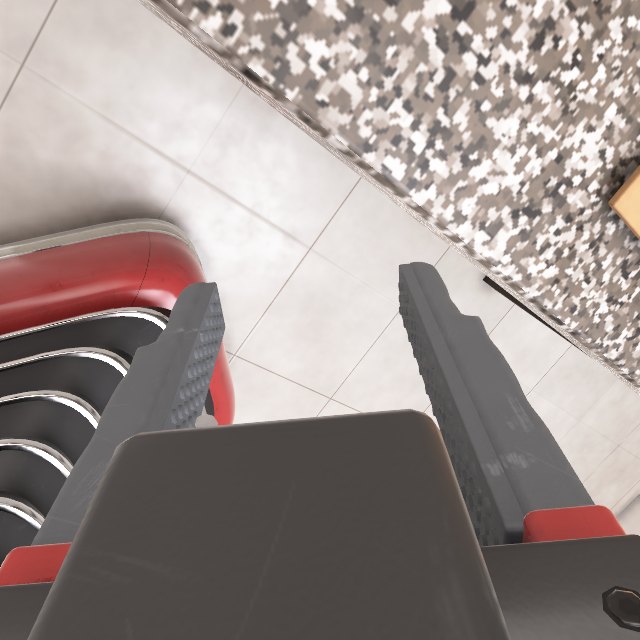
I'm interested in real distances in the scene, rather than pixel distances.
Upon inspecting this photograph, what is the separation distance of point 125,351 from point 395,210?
26.18 inches

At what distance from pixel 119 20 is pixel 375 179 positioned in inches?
33.46

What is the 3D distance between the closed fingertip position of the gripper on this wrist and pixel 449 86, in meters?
0.09

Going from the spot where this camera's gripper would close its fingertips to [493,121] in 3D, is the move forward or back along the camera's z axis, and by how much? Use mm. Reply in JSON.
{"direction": "forward", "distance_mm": 23}

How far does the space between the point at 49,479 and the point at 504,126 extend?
60.7 centimetres

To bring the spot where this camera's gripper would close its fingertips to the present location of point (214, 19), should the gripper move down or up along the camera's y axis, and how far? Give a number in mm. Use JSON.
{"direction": "up", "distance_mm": 77}

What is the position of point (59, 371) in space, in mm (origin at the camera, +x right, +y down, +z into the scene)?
(-344, 68, 698)

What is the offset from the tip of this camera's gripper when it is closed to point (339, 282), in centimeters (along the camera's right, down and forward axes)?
(4.8, -7.8, 104.2)

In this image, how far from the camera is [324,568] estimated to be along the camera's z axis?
0.04 m

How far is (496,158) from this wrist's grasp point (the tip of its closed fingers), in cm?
9.3

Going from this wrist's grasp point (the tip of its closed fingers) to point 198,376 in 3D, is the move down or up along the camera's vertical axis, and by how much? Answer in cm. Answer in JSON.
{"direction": "down", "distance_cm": 2.2}

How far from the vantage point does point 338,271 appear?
119.6 centimetres

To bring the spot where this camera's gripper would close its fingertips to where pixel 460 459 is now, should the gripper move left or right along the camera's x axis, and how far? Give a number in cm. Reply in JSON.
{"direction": "right", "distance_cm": 3.0}

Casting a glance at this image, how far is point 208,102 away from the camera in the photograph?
0.94 m

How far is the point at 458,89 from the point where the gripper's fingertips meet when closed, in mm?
89

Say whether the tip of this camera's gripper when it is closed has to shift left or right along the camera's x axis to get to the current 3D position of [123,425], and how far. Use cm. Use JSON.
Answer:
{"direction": "left", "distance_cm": 3.5}

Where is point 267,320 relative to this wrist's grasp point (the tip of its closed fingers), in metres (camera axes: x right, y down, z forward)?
(-0.116, 0.009, 1.027)

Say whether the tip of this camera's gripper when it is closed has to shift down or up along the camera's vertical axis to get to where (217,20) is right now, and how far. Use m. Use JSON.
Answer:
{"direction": "up", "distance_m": 0.077}

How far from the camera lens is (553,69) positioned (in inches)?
7.46

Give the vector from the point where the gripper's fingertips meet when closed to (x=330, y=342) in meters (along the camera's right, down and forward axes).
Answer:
(0.029, 0.062, 1.115)
